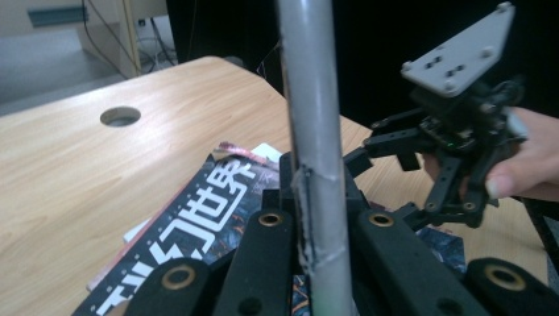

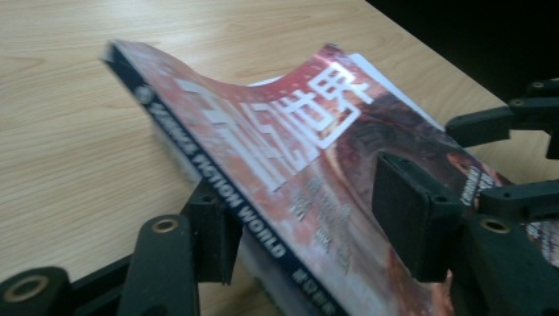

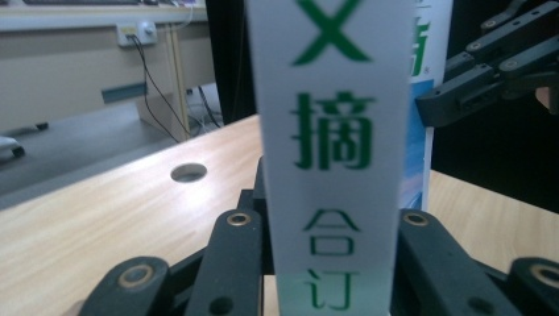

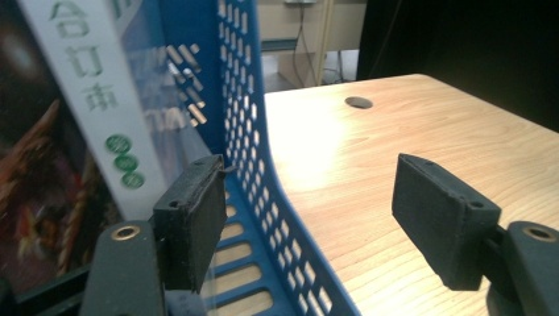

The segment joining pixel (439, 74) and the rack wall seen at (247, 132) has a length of 1.607m.
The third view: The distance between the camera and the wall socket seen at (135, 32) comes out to 1.251m.
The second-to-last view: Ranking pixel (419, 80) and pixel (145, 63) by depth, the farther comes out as pixel (145, 63).
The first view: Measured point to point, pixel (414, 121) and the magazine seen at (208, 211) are 0.200m apart.
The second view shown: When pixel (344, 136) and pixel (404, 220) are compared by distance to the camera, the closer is pixel (404, 220).
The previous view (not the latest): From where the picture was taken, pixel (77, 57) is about 1.153m away.
